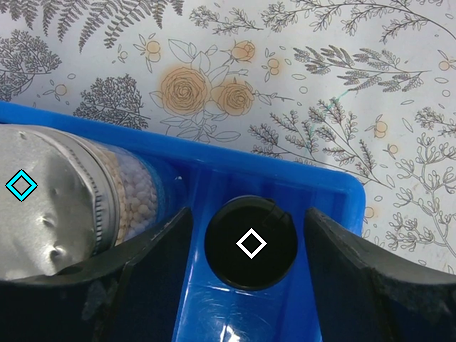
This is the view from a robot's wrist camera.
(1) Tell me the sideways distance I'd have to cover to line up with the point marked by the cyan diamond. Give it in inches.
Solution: For the point marked by the cyan diamond: 2.5in left.
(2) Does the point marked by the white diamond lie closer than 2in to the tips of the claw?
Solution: yes
